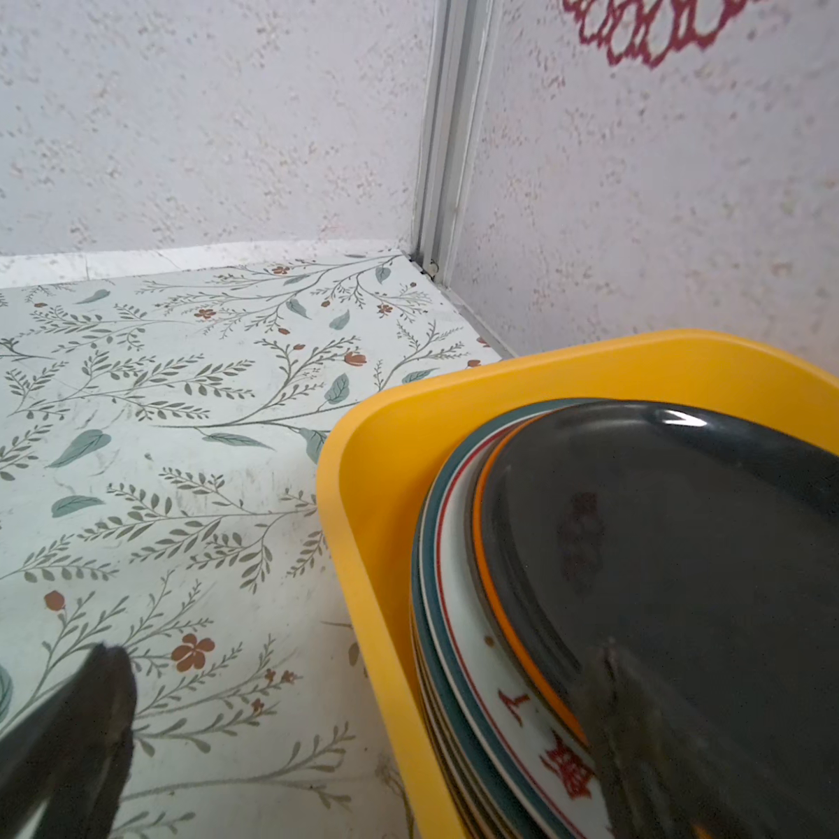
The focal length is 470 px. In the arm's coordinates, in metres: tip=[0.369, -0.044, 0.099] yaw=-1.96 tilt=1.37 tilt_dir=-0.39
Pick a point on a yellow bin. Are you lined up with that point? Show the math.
Yellow bin: at (389, 447)
Where the gripper would land if lowered vertically: (355, 813)
Error right in the image ≈ 0.011 m
Error up in the image ≈ 0.097 m
Image right, in the arm's axes = (cos(yaw), sin(yaw)) = (cos(-1.96), sin(-1.96)) = (-0.379, -0.925)
Image up, in the arm's axes = (-sin(yaw), cos(yaw)) = (0.925, -0.379)
Move = error right × image right + error up × image up = 0.011 × (-0.379, -0.925) + 0.097 × (0.925, -0.379) = (0.086, -0.047) m
Goal = tip + move = (0.369, -0.044) + (0.086, -0.047) = (0.455, -0.091) m
Distance to move = √(0.086² + (-0.047)²) = 0.098 m
Lined up (within 0.02 m)? 0.098 ≥ 0.02, so no
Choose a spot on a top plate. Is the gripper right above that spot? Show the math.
Top plate: at (673, 531)
Where the gripper would land if lowered vertically: (355, 813)
Error right in the image ≈ 0.103 m
Error up in the image ≈ 0.055 m
Image right, in the arm's axes = (cos(yaw), sin(yaw)) = (cos(-1.96), sin(-1.96)) = (-0.379, -0.925)
Image up, in the arm's axes = (-sin(yaw), cos(yaw)) = (0.925, -0.379)
Move = error right × image right + error up × image up = 0.103 × (-0.379, -0.925) + 0.055 × (0.925, -0.379) = (0.012, -0.116) m
Goal = tip + move = (0.369, -0.044) + (0.012, -0.116) = (0.381, -0.160) m
Distance to move = √(0.012² + (-0.116)²) = 0.117 m
Lined up (within 0.02 m)? 0.117 ≥ 0.02, so no
